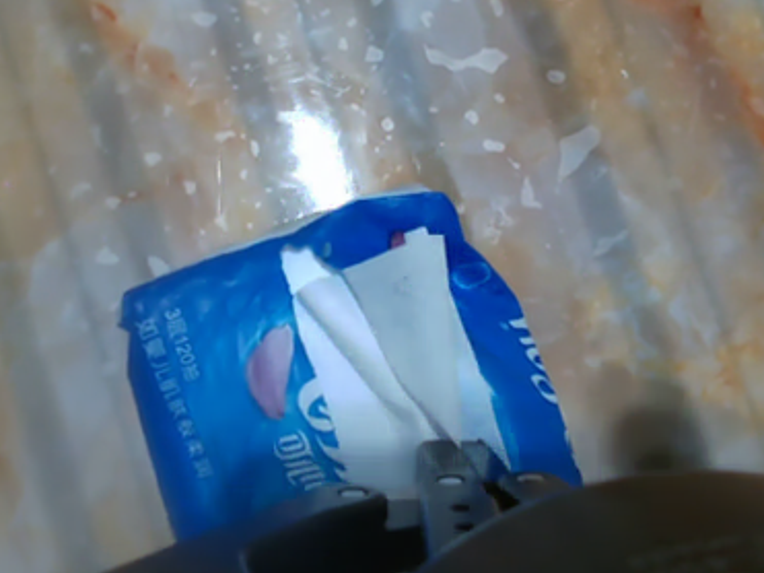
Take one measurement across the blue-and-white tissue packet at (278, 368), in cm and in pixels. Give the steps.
Real size ≈ 10.7 cm
Edge pixels: (133, 389), (529, 332)
Apparent size = sqrt((529 - 133)^2 + (389 - 332)^2) = 400 px
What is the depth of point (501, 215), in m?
0.29
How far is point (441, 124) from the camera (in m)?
0.29
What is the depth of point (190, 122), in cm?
28.7
